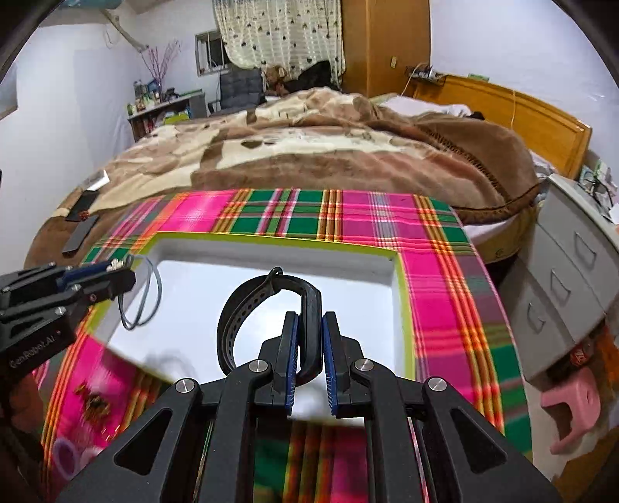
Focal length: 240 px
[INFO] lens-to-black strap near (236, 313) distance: 12 cm
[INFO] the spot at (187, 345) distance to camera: 18 cm
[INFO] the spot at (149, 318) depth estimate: 20 cm
